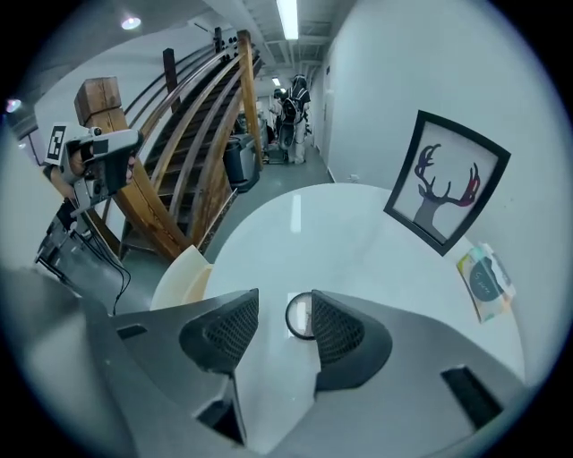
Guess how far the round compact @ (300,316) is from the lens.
12.3 cm
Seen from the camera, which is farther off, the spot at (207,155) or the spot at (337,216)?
the spot at (207,155)
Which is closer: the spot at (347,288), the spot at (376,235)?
the spot at (347,288)
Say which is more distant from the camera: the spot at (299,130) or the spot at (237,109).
the spot at (299,130)
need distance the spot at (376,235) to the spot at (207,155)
145.4 cm
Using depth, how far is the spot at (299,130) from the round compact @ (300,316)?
258.7 cm
